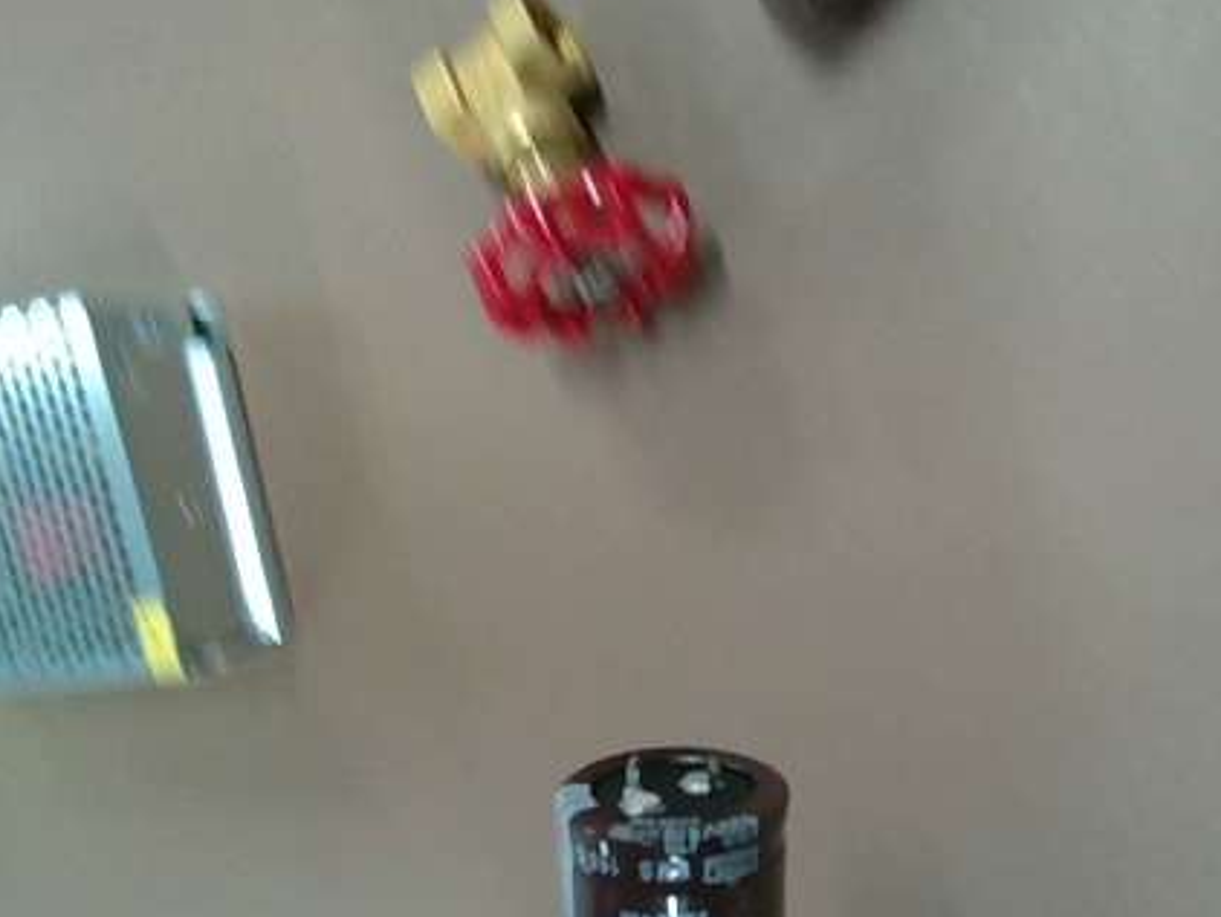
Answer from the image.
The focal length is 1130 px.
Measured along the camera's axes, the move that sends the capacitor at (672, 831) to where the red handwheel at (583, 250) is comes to 0.025 m left, 0.103 m up and 0.096 m forward.
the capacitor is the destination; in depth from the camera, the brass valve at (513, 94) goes closer
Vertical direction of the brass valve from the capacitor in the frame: up
